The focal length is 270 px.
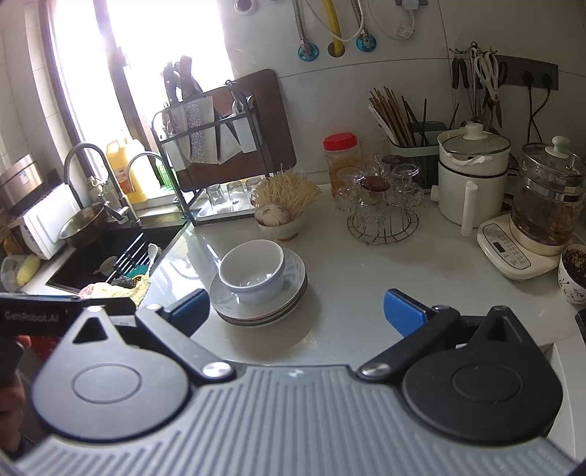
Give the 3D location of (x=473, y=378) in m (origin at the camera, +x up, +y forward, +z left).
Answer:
(-0.036, 0.044, -0.040)

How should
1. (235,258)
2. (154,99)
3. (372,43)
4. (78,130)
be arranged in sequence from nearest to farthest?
(235,258)
(372,43)
(154,99)
(78,130)

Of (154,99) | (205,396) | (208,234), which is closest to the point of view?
(205,396)

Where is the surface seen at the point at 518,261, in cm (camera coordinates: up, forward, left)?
(-7.0, 35.7, -39.6)

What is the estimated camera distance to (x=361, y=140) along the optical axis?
2.332 feet

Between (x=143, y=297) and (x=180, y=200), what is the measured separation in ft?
1.018

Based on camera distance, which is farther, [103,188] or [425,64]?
[103,188]

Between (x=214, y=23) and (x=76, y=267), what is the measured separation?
1.134 metres

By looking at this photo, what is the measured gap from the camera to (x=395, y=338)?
14.29 inches

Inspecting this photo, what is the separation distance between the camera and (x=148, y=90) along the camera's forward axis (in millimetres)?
845

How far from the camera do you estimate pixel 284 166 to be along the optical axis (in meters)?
0.739

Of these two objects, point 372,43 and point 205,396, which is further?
point 372,43

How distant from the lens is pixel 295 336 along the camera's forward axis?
411 millimetres

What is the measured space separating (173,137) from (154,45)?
0.441 meters

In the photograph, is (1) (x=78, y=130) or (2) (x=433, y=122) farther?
(1) (x=78, y=130)

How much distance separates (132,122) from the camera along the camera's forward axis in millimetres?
941

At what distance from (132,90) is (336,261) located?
40.45 inches

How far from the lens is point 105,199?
0.929 m

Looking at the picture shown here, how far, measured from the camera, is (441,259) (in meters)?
0.467

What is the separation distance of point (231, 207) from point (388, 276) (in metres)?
0.519

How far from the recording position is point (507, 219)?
0.448 meters

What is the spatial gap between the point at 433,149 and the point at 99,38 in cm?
133.3

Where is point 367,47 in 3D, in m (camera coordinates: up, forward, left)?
(0.437, 0.550, -0.177)
